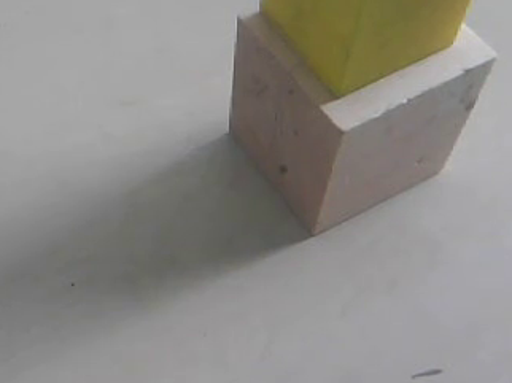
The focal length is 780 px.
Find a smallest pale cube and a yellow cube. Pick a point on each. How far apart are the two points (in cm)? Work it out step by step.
Smallest pale cube: pixel (341, 156), depth ≈ 32.9 cm
Yellow cube: pixel (361, 21), depth ≈ 29.0 cm
Offset in the image plane ≈ 4.3 cm
Depth offset = 32.9 - 29.0 = 3.9 cm
Straight-line distance = √(offset in the image plane² + depth offset²) = √(4.3² + 3.9²) = 5.8 cm
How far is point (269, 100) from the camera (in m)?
0.36
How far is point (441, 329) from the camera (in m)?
0.36
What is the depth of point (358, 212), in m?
0.38
